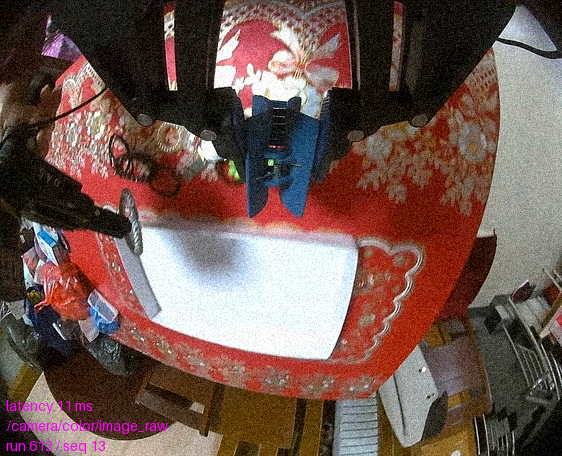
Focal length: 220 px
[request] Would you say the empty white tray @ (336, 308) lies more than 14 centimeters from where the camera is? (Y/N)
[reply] Y.
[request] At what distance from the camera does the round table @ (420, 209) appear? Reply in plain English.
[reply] Its depth is about 20.8 centimeters.
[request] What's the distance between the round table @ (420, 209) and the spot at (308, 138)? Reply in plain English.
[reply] It comes to 18.5 centimeters.
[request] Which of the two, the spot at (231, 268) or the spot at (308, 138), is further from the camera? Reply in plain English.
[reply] I think the spot at (231, 268).
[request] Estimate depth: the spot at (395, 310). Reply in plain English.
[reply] Close to 27.4 centimeters.
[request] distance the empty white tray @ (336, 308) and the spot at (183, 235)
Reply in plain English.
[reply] My estimate is 23.2 centimeters.
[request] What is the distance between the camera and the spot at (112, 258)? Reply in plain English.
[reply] Estimated at 33.6 centimeters.
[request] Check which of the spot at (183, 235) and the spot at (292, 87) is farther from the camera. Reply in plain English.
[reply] The spot at (183, 235), by depth.
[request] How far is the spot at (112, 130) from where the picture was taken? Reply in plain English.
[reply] 22.1 centimeters from the camera.
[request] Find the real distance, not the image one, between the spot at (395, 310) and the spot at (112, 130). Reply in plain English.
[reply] Approximately 50.0 centimeters.
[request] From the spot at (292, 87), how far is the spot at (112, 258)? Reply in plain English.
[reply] approx 43.6 centimeters
